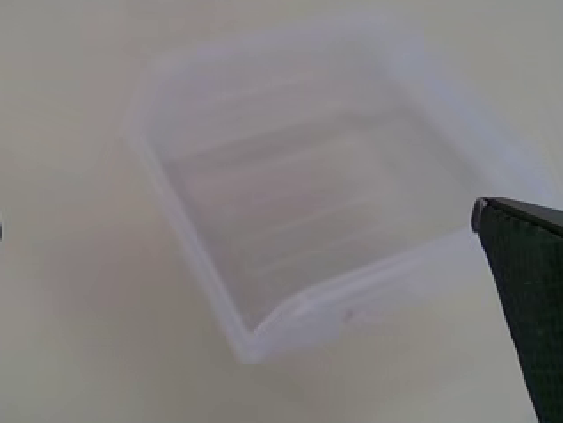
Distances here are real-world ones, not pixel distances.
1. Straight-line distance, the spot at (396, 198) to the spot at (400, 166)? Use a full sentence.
As the crow flies, the spot at (396, 198) to the spot at (400, 166) is 0.017 metres.
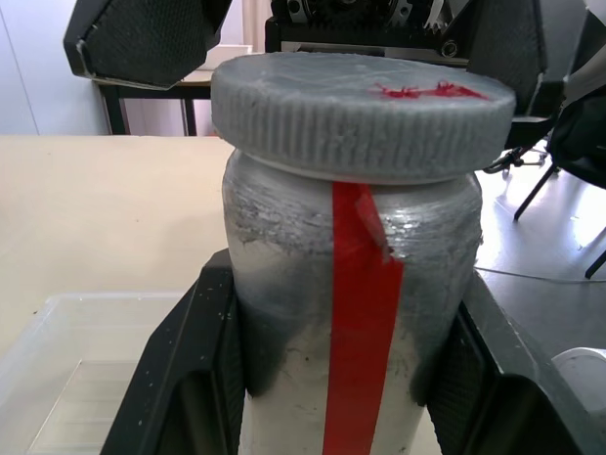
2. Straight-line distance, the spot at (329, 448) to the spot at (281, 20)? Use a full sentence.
As the crow flies, the spot at (329, 448) to the spot at (281, 20) is 0.122 metres.
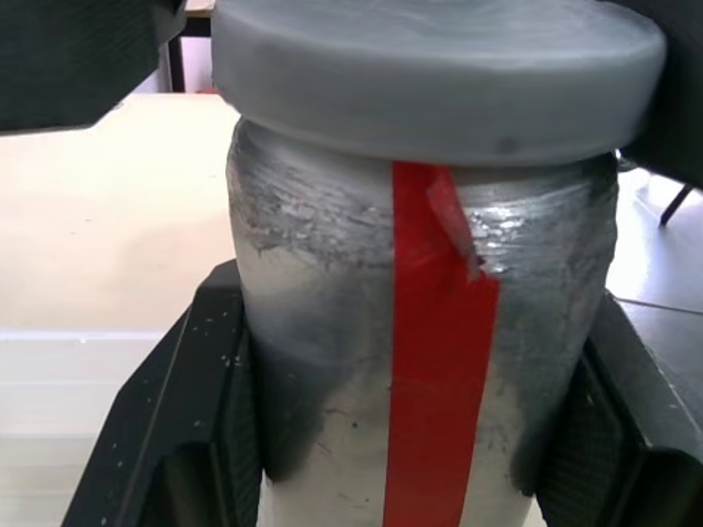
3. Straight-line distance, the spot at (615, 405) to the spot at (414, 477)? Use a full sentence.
As the crow flies, the spot at (615, 405) to the spot at (414, 477) is 0.023 metres.
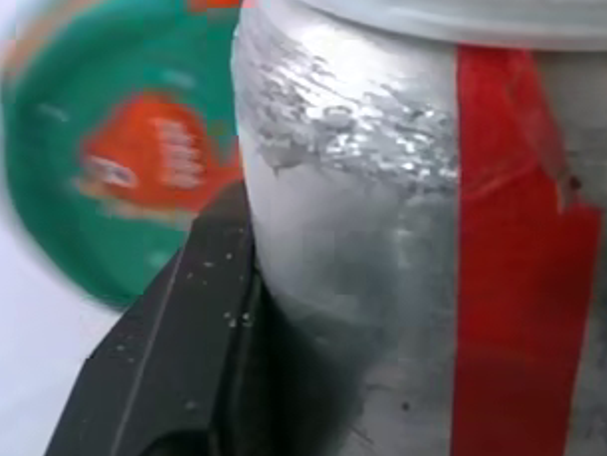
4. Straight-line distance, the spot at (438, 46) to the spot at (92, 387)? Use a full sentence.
As the crow flies, the spot at (438, 46) to the spot at (92, 387) is 0.037 metres.
